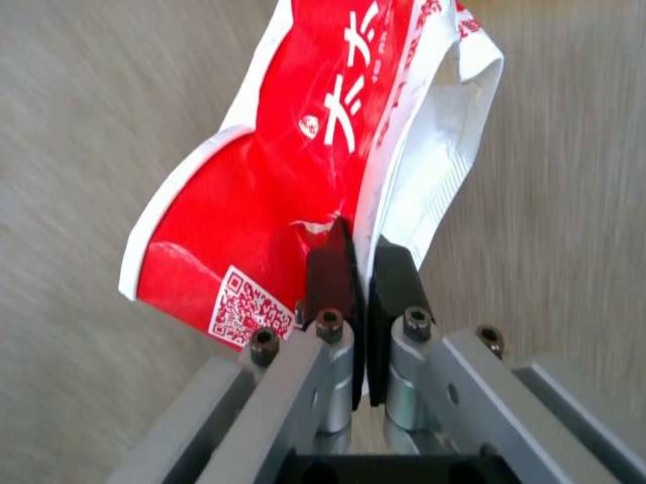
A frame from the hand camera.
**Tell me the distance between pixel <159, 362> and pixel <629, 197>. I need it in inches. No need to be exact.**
The distance of pixel <159, 362> from pixel <629, 197> is about 13 inches.

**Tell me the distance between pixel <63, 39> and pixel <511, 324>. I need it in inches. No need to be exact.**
The distance of pixel <63, 39> from pixel <511, 324> is about 16 inches.

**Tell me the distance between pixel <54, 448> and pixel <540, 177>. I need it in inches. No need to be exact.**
The distance of pixel <54, 448> from pixel <540, 177> is about 14 inches.

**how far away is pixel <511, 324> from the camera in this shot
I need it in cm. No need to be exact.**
Pixel <511, 324> is at a depth of 20 centimetres.

